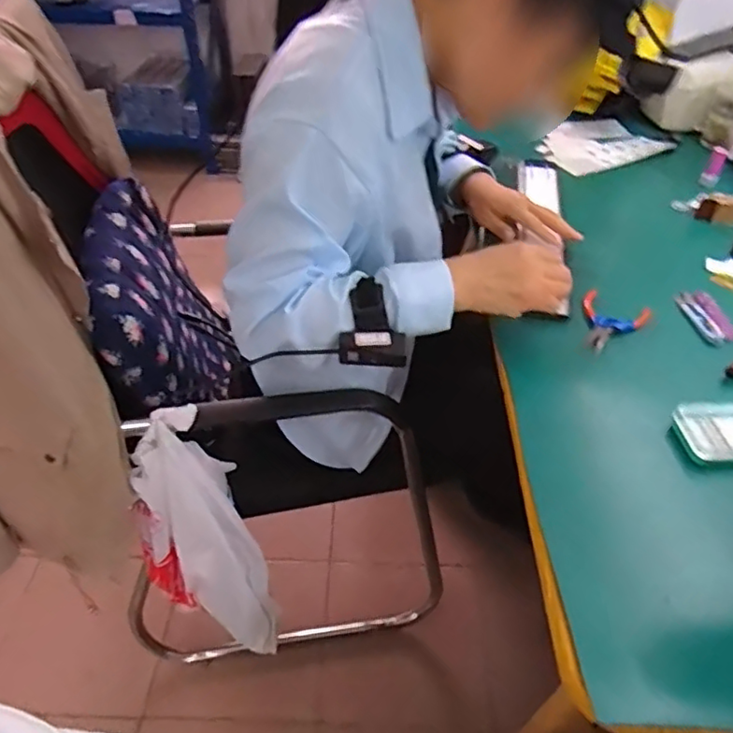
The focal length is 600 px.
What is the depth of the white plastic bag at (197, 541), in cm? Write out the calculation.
Opposite edges: (179, 407), (258, 654)
True size parallel to the image plane ≈ 36.6 cm
Size in the image = √((258 - 179)² + (654 - 407)²) = 259 px
Distance from the camera = focal length · true size / size in the image = 600 · 36.6 / 259 = 84.8 cm
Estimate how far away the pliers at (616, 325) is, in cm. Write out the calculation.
Opposite edges: (582, 313), (651, 313)
True size parallel to the image plane ≈ 8.0 cm
Size in the image = 651 - 582 = 69 px
Distance from the camera = focal length · true size / size in the image = 600 · 8.0 / 69 = 69.6 cm
